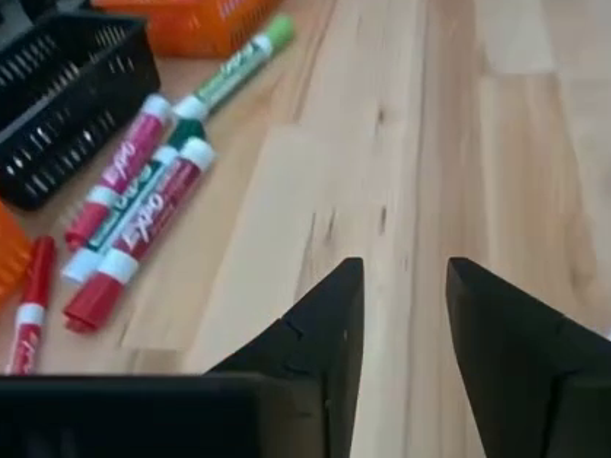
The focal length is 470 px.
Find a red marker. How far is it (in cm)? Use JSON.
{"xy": [89, 309], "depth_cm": 22.0}
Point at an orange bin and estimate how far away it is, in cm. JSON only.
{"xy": [203, 26], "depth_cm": 34.5}
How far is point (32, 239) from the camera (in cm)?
28.0
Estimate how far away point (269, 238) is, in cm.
24.3
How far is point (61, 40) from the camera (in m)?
0.37
